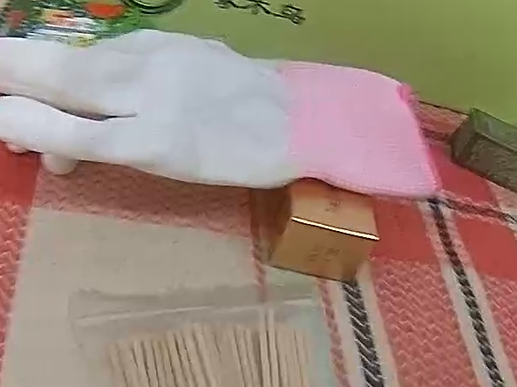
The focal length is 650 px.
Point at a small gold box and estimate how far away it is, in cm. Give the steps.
Position in the image: (322, 230)
Opposite edges: (307, 274), (328, 185)
Size in the image = sqrt((328 - 307)^2 + (274 - 185)^2) = 91 px
Real size: about 3.1 cm
Depth = focal length * real size / size in the image = 650 * 3.1 / 91 = 22.1 cm
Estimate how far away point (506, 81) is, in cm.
32.3
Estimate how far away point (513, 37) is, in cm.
30.1
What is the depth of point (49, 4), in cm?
26.6
